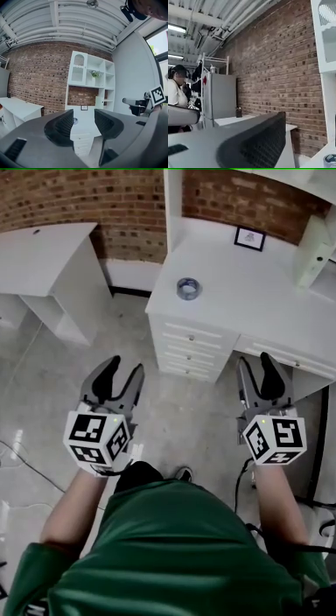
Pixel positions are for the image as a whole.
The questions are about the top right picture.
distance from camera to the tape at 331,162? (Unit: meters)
0.461 m
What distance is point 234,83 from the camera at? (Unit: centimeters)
279.1 cm
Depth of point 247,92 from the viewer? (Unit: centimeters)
244.6 cm
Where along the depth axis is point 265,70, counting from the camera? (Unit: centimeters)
190.5 cm
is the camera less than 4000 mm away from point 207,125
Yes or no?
yes
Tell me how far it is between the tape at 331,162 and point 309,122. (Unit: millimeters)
780 mm
